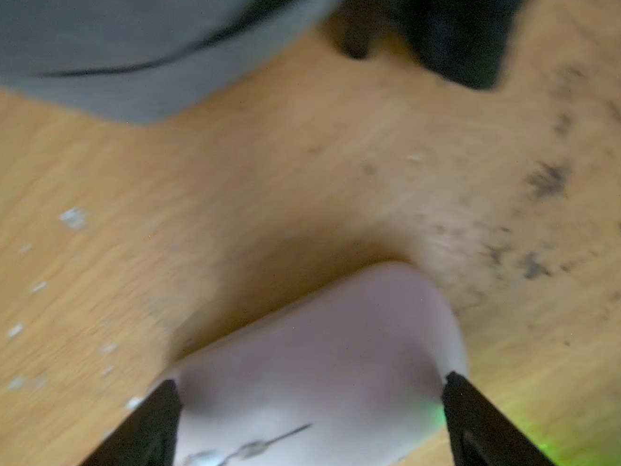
How far must you still advance to be level with the white mouse @ column 316, row 351? Reply in plain English.
To be level with the white mouse @ column 316, row 351, the gripper must still advance 6mm.
in gripper-cam coordinates, is the white mouse @ column 316, row 351 an up move or a down move? Reply in plain English.
From the wrist cam's viewpoint, getting the tool on the white mouse @ column 316, row 351 means going up.
Which side of the fingers is the white mouse @ column 316, row 351 on, and how far over? Reply in plain English.
For the fingers to line up with the white mouse @ column 316, row 351, the hand should shift 5mm to the right.
